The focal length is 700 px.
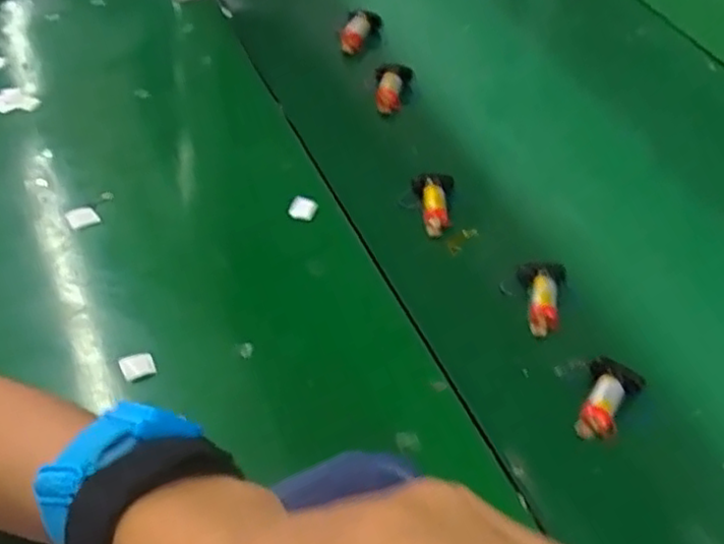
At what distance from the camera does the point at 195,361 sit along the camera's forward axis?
0.447 metres

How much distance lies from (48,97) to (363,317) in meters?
0.360

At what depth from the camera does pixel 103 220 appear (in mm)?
509

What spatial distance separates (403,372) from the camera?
1.462 feet

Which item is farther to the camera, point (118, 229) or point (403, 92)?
point (403, 92)

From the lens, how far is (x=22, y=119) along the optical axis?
1.902 feet

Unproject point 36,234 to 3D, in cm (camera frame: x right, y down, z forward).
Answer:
(-23.3, -2.7, 49.7)

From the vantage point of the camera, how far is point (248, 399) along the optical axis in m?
0.438

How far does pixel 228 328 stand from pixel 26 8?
456 millimetres

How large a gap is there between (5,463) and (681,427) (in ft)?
1.594

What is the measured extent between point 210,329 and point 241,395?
0.163 feet

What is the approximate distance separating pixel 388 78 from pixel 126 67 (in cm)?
23.8

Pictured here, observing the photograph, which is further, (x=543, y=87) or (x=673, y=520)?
(x=543, y=87)

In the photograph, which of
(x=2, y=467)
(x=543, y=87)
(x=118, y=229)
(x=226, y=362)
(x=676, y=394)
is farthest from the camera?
(x=543, y=87)

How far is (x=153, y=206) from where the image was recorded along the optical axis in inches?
20.24

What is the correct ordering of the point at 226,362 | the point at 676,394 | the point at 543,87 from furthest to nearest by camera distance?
the point at 543,87 → the point at 676,394 → the point at 226,362

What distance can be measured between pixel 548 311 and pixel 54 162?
391mm

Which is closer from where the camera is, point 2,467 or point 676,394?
point 2,467

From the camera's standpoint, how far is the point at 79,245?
496mm

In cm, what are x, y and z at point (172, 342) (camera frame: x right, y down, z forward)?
(-12.3, 4.6, 45.4)

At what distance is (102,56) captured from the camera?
0.645m

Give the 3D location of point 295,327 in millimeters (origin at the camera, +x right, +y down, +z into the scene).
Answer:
(-44, 37, 459)

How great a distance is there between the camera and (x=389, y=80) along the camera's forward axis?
61.2cm
